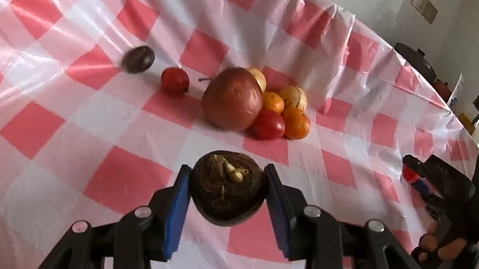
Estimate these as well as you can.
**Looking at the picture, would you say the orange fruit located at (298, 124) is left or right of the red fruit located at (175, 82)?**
right

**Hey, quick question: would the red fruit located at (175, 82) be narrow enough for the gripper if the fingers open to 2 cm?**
no

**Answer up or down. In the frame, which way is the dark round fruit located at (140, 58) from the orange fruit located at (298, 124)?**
up

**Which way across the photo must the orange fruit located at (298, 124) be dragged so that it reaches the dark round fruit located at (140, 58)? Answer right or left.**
left

